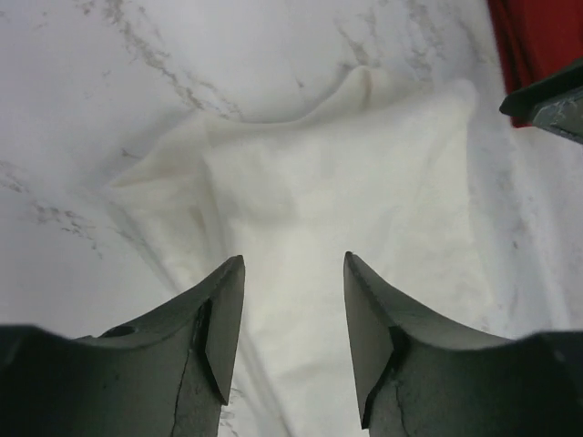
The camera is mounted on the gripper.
The depth offset of the point at <401, 94> relative to the point at <320, 78> is 5.2 cm.
In this image, the depth of the point at <282, 261> is roughly 24.5 cm.
The distance between the lens and the point at <213, 191> is 21.8 cm.
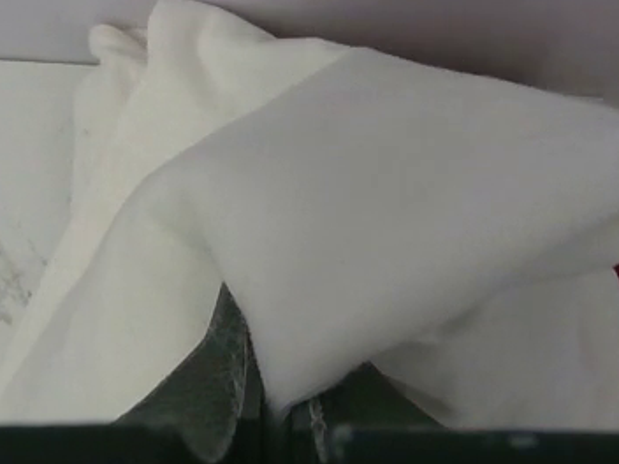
The depth offset of the point at <563, 320> relative to the point at <222, 347> is 7.9 cm.
In this image, the depth of the point at <551, 25> is roughly 24.2 cm.
The distance between the lens and the point at <21, 123> is 32.3 cm.
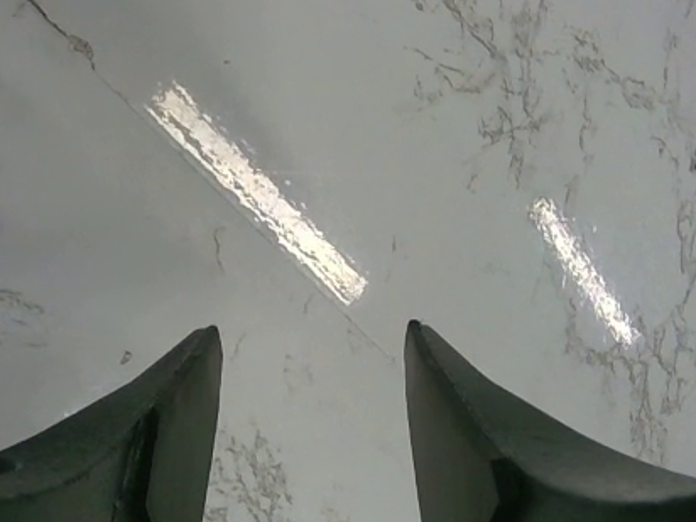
The depth offset of the point at <370, 355> relative to the point at <242, 32> is 4.7 cm.
In this image, the depth of the point at <360, 228> is roughly 21.5 cm.
The distance between the lens and the point at <455, 505> is 9.7 cm.
